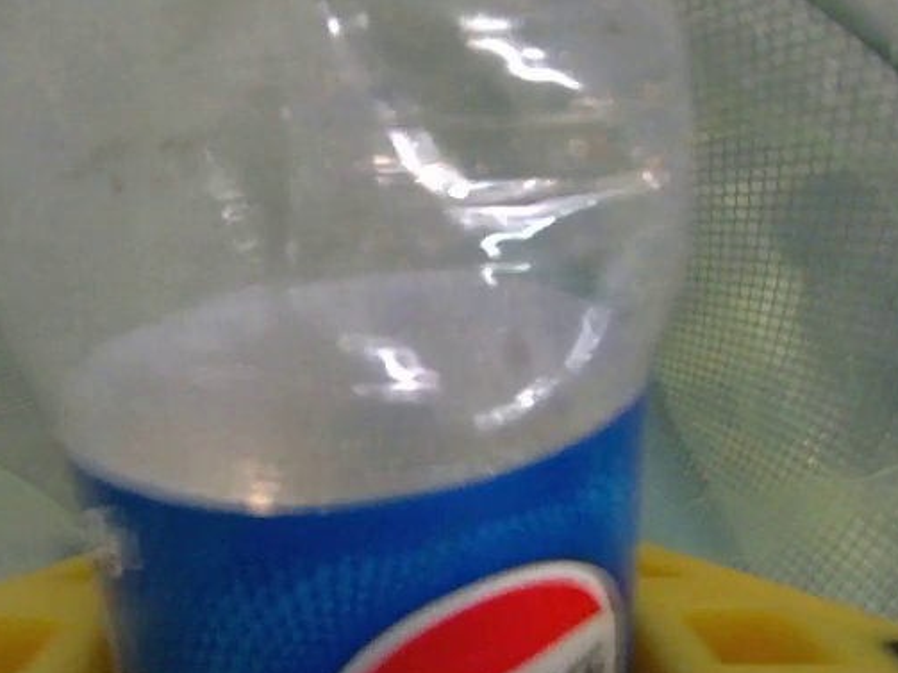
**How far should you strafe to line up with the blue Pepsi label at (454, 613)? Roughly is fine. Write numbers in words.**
right: six millimetres

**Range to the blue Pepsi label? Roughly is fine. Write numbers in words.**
forty-nine millimetres

